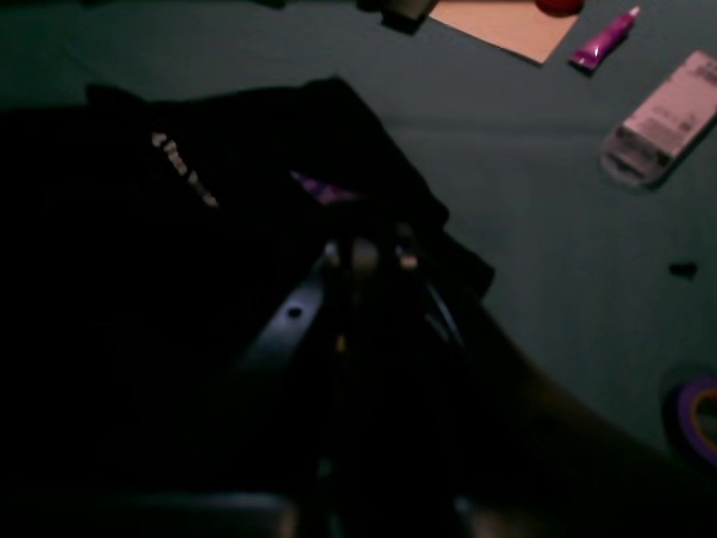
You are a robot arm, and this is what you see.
Q: The point at <575, 80> or the point at <638, 419>, which one's closer?
A: The point at <638, 419>.
Q: Guess how far the point at <267, 56> is from the lens.
A: 39.1 centimetres.
Q: Need to know the nearer one: the point at <585, 194> or the point at <597, 383>.
A: The point at <597, 383>.
Q: depth from camera for the point at <659, 302>
A: 26.6 centimetres.
Q: camera to the point at <704, 93> distance pls
A: 30.9 centimetres.
Q: I'm wondering how far the point at <659, 302> is from the point at <585, 194>.
A: 9.4 centimetres.
